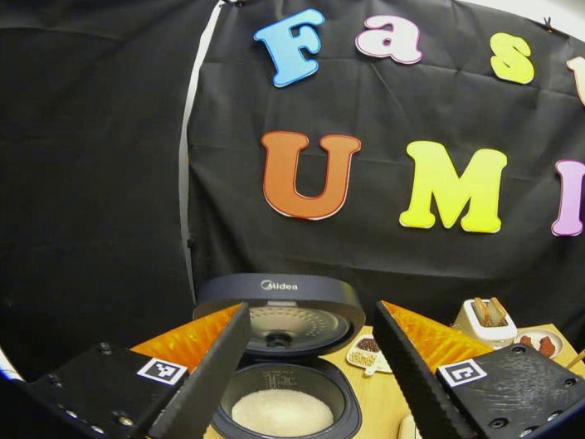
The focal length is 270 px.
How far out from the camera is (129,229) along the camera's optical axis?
70.9cm

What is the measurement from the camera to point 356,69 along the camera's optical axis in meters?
0.706

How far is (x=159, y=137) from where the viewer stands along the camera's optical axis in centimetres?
74.3

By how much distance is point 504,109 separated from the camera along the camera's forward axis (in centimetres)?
56.2

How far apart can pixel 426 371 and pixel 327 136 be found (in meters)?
0.788

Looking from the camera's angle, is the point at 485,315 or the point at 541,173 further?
the point at 541,173

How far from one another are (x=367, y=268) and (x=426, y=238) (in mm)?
207

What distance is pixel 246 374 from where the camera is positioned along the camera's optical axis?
376 mm

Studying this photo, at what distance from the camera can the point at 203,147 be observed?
85.6cm

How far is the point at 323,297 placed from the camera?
26.1 centimetres

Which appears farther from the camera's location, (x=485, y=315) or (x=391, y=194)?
(x=391, y=194)

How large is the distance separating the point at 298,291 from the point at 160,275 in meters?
0.760

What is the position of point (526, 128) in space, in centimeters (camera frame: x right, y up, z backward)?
(73.4, 31.0, -54.1)

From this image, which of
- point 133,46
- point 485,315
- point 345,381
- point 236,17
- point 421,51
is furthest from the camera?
point 236,17

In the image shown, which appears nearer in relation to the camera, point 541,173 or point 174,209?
point 541,173

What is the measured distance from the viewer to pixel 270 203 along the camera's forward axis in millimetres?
842

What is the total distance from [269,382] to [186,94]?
971mm

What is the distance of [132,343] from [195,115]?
954mm

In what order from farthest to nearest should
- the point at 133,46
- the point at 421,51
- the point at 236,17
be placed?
the point at 236,17 > the point at 421,51 > the point at 133,46

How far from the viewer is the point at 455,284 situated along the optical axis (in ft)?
2.273

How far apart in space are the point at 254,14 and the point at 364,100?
634mm

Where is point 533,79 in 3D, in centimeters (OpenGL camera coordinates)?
(80.3, 52.0, -48.0)

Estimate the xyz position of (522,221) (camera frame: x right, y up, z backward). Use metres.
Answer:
(0.700, -0.029, -0.588)
